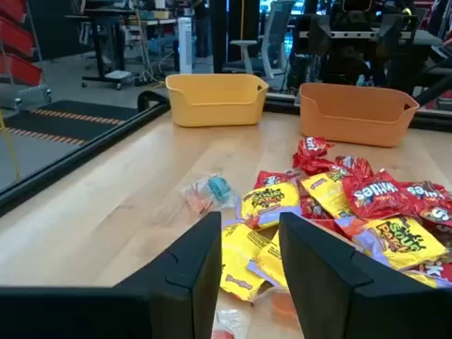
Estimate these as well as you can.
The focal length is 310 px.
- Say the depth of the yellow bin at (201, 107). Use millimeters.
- 587 mm
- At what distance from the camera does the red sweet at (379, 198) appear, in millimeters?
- 313 mm
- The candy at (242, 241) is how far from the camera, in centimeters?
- 29.9 cm
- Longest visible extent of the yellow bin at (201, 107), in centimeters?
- 18.7 cm
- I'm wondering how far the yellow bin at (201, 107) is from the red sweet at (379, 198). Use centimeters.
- 37.5 cm
